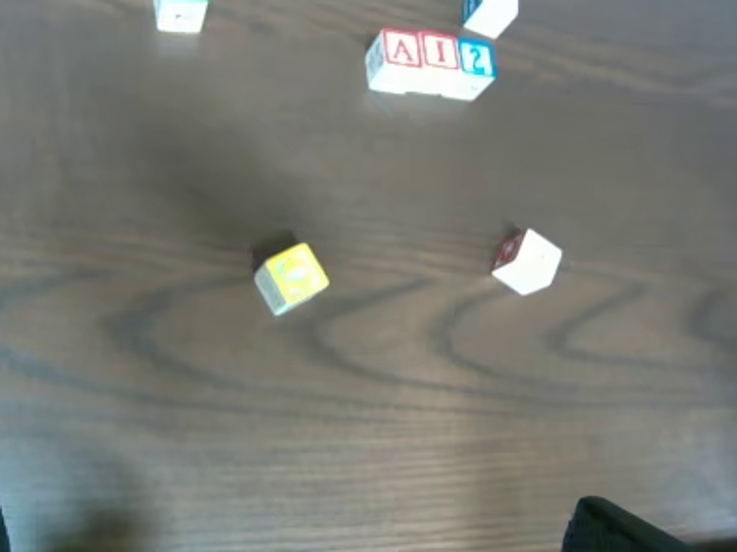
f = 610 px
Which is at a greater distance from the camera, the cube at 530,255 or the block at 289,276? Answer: The cube
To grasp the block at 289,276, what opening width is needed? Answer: 3.9 cm
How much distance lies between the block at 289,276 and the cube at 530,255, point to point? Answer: 17.5 cm
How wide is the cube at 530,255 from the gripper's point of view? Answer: 4.2 cm
